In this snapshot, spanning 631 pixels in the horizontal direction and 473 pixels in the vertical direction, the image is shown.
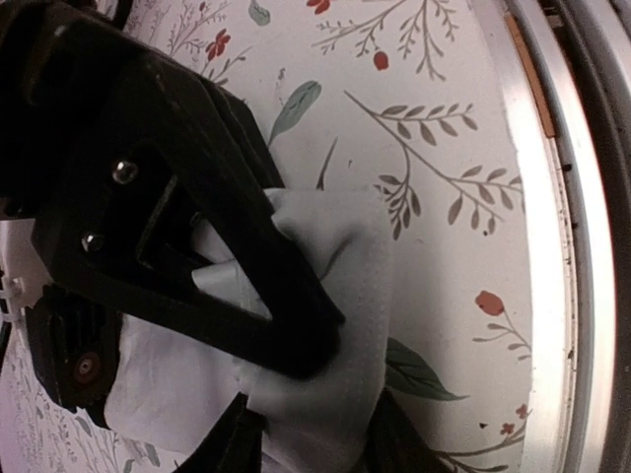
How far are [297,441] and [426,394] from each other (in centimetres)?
4.0

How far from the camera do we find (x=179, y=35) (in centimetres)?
17.5

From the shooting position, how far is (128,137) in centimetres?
6.3

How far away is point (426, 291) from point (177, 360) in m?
0.094

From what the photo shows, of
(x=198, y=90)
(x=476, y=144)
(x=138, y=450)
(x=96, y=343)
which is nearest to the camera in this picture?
(x=198, y=90)

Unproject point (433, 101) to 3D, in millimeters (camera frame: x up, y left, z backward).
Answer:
(41, -38, -97)

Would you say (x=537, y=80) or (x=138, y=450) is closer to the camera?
(x=537, y=80)

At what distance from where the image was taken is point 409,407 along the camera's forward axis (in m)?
0.090

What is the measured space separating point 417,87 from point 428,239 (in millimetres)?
50

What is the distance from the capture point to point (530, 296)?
0.254 feet

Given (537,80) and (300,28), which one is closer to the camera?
(537,80)

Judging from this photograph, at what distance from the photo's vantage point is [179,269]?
9.0cm

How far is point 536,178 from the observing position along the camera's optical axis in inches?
3.46

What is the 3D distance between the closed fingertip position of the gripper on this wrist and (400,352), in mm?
30

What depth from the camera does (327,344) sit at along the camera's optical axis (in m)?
0.074

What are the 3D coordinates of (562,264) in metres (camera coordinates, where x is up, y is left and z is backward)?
(-0.011, -0.080, -0.087)

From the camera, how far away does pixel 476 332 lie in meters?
0.084

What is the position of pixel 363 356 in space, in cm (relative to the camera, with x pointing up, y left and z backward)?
(-3.1, -1.2, -7.8)

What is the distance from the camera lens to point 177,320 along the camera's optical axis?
0.243ft

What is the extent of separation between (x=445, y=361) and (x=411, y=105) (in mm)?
79

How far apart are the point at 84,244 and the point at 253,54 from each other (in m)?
0.113

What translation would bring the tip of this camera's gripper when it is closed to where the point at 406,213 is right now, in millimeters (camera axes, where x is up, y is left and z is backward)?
(57, -28, -4)

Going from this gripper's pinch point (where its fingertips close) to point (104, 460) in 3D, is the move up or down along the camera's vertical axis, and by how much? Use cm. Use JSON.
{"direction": "down", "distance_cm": 12.3}

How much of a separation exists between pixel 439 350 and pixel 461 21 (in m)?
0.108

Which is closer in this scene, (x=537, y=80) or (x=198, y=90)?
(x=198, y=90)

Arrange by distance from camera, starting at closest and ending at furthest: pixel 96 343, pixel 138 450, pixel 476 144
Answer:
pixel 476 144
pixel 96 343
pixel 138 450

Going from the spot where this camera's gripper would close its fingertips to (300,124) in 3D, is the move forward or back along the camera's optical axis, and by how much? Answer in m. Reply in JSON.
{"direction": "forward", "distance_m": 0.027}
